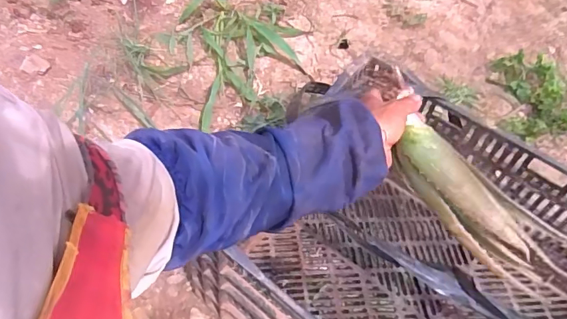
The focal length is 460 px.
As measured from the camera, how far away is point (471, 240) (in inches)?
21.08

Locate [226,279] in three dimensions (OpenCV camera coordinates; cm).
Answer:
(-6.4, 13.3, 51.9)

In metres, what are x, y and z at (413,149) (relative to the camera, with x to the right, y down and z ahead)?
(0.136, -0.010, 0.499)

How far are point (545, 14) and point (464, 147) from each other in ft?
1.831

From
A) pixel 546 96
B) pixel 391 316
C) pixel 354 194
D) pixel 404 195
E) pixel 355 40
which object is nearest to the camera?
pixel 354 194

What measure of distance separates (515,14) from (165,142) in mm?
901

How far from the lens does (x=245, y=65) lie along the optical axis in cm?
93.8

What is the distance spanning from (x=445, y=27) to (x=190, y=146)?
0.773 meters

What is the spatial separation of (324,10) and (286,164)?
2.301 feet

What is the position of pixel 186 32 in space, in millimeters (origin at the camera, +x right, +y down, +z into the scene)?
(-212, -278, 996)

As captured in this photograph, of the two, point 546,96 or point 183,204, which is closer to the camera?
point 183,204

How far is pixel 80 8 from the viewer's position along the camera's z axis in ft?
3.475

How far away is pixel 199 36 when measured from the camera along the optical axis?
99.0 cm

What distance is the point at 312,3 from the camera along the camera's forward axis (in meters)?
1.032

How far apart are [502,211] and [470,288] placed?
9.2cm

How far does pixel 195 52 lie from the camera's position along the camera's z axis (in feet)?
3.129

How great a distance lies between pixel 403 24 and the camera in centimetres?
97.3

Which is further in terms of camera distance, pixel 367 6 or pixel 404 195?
pixel 367 6

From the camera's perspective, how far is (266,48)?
37.49 inches

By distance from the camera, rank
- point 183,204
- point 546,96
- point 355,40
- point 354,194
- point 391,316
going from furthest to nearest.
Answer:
point 355,40 → point 546,96 → point 391,316 → point 354,194 → point 183,204

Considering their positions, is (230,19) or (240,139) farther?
(230,19)

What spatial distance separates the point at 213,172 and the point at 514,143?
1.267 ft

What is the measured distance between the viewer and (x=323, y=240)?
69.2cm
